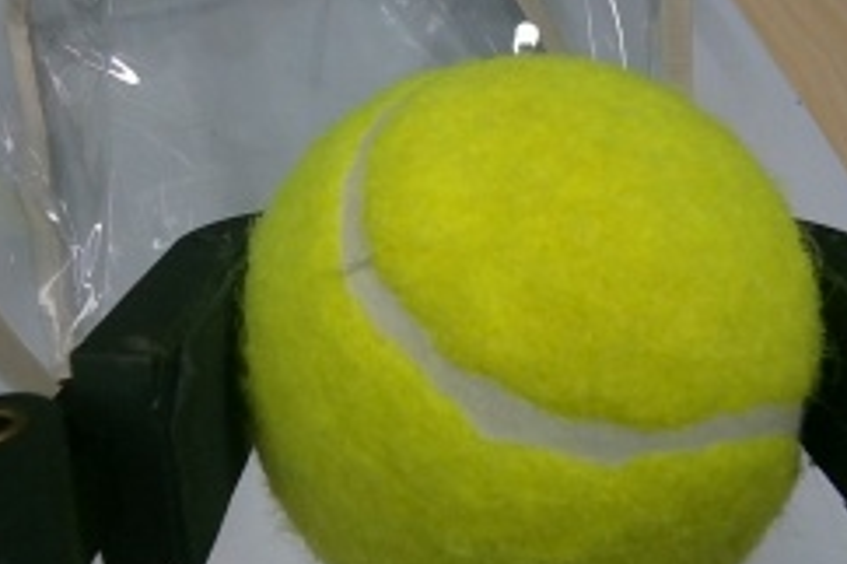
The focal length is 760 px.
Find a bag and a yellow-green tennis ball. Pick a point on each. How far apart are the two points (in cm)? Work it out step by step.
Bag: at (78, 22), depth ≈ 35.6 cm
Yellow-green tennis ball: at (537, 331), depth ≈ 6.5 cm
Offset across the image ≈ 20.9 cm
Depth offset = 35.6 − 6.5 = 29.1 cm
Total distance = √(offset across the image² + depth offset²) = √(20.9² + 29.1²) = 35.8 cm
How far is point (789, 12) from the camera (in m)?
0.437
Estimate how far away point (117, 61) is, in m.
0.352
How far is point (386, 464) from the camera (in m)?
0.066
